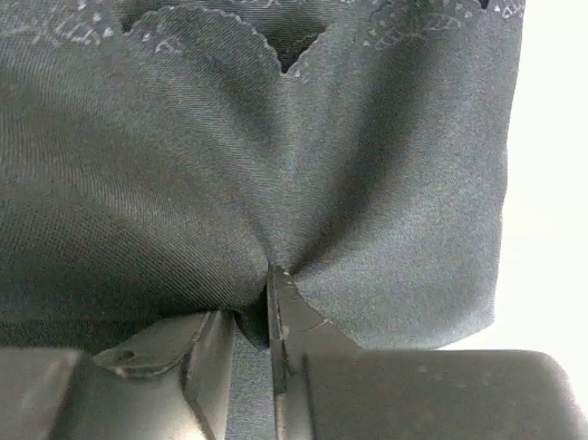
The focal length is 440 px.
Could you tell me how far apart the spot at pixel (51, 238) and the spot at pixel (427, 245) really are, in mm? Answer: 135 mm
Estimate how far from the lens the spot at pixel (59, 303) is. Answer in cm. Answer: 10.2 cm
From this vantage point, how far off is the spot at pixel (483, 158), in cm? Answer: 18.8 cm
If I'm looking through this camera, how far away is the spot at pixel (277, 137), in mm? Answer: 146 mm
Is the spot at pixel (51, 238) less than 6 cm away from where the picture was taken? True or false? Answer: false
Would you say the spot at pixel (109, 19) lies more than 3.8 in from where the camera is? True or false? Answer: true
